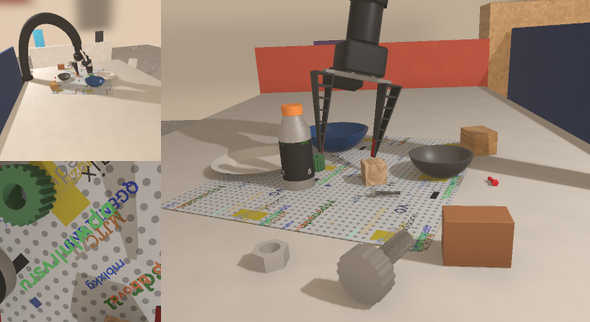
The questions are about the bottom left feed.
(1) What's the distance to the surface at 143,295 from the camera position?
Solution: 0.144 m.
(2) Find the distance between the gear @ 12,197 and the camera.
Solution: 0.131 m.
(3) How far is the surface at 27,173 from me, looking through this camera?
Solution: 0.113 m.
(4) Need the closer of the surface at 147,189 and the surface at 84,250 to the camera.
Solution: The surface at 147,189.
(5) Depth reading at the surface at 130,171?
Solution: 0.122 m.
